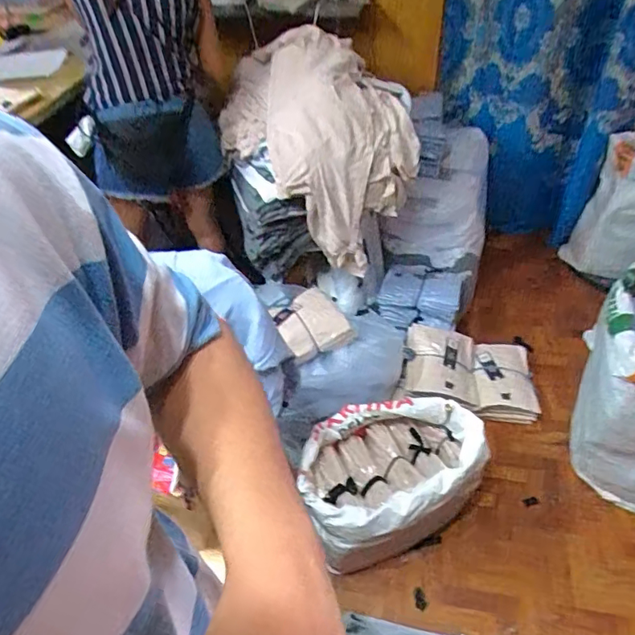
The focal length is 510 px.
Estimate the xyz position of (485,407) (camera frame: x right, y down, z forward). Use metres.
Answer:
(0.492, 0.263, 1.503)

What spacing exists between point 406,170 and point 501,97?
63.0 centimetres

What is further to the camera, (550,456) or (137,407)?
(550,456)

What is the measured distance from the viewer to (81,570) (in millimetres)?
223

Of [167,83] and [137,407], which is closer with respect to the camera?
[137,407]

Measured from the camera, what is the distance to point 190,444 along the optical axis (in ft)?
1.144

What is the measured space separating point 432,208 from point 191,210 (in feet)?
2.502

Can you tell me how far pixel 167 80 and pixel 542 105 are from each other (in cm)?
117.8

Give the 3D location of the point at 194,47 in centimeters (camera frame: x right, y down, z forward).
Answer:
(-32.7, -71.6, 135.6)

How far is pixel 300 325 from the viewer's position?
1.500m

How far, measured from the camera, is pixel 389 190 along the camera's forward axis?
1.352 metres

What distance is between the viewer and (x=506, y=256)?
2088mm

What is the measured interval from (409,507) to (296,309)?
2.166 feet

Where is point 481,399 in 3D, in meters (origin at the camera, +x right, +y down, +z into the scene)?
(0.477, 0.238, 1.493)

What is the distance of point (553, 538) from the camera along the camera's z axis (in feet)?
4.383

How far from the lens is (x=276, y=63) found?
1359mm

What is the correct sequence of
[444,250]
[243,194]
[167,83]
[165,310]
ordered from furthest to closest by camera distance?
[444,250]
[243,194]
[167,83]
[165,310]

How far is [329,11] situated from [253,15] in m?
0.227

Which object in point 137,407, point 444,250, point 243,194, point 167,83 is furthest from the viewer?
point 444,250

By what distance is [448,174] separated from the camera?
164.1cm

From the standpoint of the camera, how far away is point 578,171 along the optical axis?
194.4 centimetres

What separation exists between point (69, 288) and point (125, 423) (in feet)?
0.245

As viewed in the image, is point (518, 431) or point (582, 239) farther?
point (582, 239)
